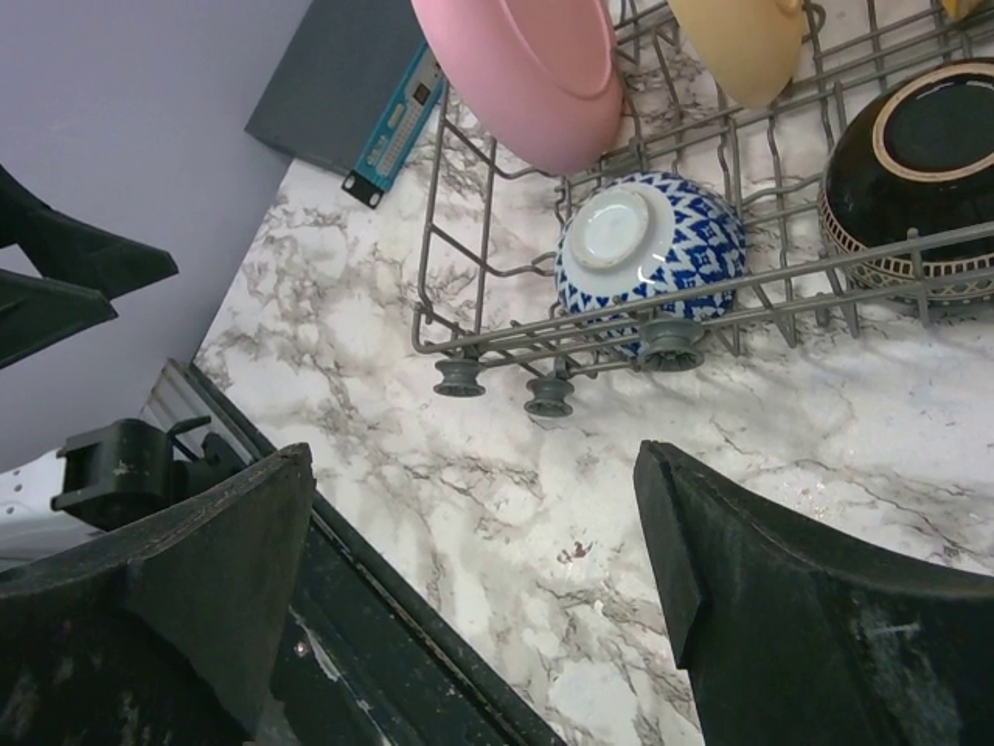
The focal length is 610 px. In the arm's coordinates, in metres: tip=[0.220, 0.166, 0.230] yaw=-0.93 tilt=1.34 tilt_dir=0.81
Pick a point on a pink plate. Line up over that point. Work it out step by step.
Pink plate: at (525, 62)
Going straight down, the gripper lands at: (743, 552)
Gap right in the image ~ -0.037 m
Gap up in the image ~ 0.251 m
Image right, in the arm's axes = (cos(yaw), sin(yaw)) = (cos(-0.93), sin(-0.93)) = (0.598, -0.802)
Image up, in the arm's axes = (-sin(yaw), cos(yaw)) = (0.802, 0.598)
Move = gap right * image right + gap up * image up = -0.037 * (0.598, -0.802) + 0.251 * (0.802, 0.598) = (0.179, 0.180) m
New position = tip + move = (0.220, 0.166) + (0.179, 0.180) = (0.399, 0.346) m
Length of the move = sqrt(0.179**2 + 0.180**2) = 0.254 m
Lined up before moving (within 0.02 m)? 0.254 >= 0.02, so no
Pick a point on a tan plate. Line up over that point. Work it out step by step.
Tan plate: at (747, 39)
Going straight down, the gripper lands at: (743, 552)
Gap right in the image ~ 0.069 m
Gap up in the image ~ 0.214 m
Image right, in the arm's axes = (cos(yaw), sin(yaw)) = (cos(-0.93), sin(-0.93)) = (0.598, -0.802)
Image up, in the arm's axes = (-sin(yaw), cos(yaw)) = (0.802, 0.598)
Move = gap right * image right + gap up * image up = 0.069 * (0.598, -0.802) + 0.214 * (0.802, 0.598) = (0.213, 0.073) m
New position = tip + move = (0.220, 0.166) + (0.213, 0.073) = (0.433, 0.239) m
Length of the move = sqrt(0.213**2 + 0.073**2) = 0.225 m
Lined up before moving (within 0.02 m)? 0.225 >= 0.02, so no
